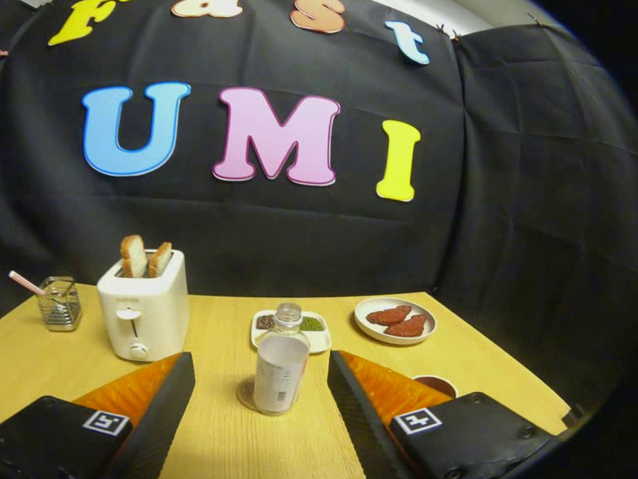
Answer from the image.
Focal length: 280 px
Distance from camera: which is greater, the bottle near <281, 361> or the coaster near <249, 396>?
the coaster

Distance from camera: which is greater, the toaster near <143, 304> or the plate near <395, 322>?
the plate

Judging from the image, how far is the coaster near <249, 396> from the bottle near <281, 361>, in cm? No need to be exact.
14 cm

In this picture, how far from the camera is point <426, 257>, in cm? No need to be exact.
104 cm

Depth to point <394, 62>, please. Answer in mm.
827 mm

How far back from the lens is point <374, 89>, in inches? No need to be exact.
32 in

